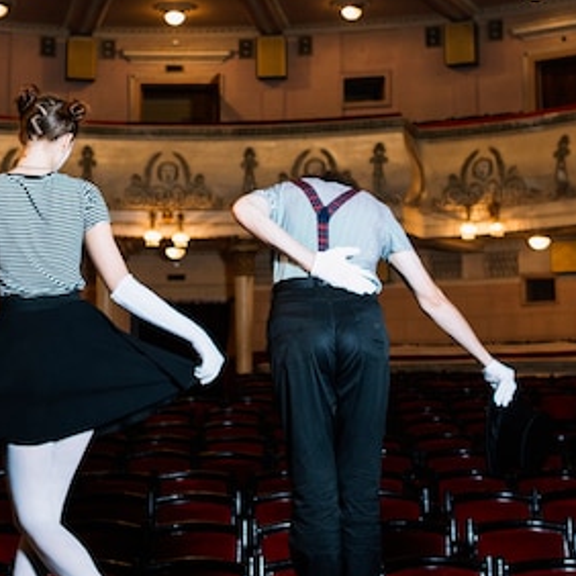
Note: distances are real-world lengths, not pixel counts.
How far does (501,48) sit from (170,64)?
21.0 feet

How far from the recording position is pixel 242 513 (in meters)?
6.93

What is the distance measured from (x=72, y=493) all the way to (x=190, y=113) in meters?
16.5

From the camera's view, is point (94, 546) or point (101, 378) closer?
point (101, 378)

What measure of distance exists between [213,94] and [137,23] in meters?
2.05

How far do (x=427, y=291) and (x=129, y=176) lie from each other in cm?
1611

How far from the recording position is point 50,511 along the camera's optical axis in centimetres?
320

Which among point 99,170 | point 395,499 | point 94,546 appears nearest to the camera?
point 94,546

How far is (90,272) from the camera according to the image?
845 inches

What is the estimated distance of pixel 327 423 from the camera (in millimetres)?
3409

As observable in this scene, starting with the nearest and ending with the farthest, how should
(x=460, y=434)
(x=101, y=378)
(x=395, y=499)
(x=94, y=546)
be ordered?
1. (x=101, y=378)
2. (x=94, y=546)
3. (x=395, y=499)
4. (x=460, y=434)

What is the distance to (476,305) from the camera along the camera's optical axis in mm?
21227

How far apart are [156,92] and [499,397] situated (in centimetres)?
1992

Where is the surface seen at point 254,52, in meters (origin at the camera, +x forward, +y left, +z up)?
(22.76, 0.67, 4.69)

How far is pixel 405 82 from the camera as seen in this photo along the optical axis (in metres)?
22.6

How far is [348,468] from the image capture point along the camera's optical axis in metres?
3.40

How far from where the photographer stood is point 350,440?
3408 millimetres

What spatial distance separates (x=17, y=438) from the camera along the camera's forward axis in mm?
3088

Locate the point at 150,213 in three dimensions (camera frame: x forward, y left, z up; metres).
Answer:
(19.17, 2.31, 1.25)

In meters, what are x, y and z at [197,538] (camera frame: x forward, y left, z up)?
(5.76, 0.45, -1.23)

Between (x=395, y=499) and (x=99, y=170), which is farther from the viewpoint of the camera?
(x=99, y=170)

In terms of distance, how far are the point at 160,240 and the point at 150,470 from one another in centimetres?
1025

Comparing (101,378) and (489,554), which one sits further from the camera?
(489,554)
